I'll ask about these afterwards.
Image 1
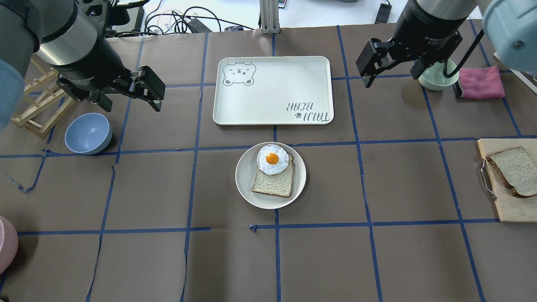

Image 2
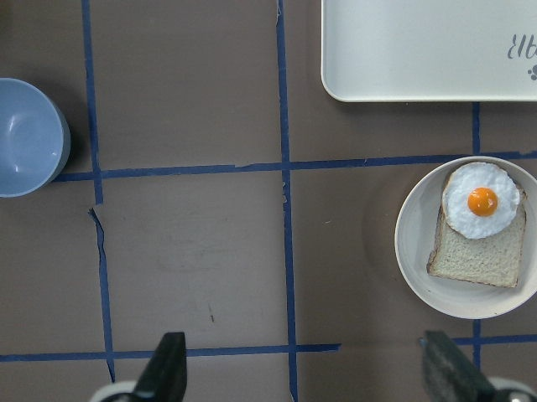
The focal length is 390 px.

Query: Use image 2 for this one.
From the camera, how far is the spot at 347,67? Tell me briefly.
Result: About 47.9 cm from the camera.
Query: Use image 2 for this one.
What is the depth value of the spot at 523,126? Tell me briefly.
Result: Approximately 48.4 cm.
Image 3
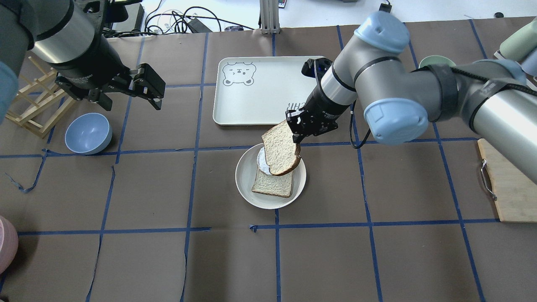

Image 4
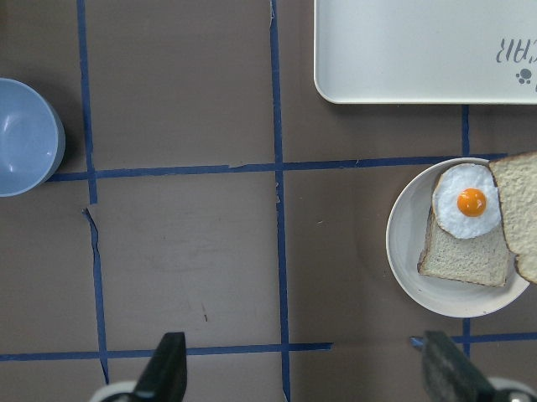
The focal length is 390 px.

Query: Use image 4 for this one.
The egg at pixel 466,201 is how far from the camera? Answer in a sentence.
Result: That's 46.7 cm.
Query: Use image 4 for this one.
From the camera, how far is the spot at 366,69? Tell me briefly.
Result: 48.7 cm, roughly.
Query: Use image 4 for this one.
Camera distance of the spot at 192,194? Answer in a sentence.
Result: I'd say 49.8 cm.
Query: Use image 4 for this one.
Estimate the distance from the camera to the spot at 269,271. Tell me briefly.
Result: Approximately 50.5 cm.
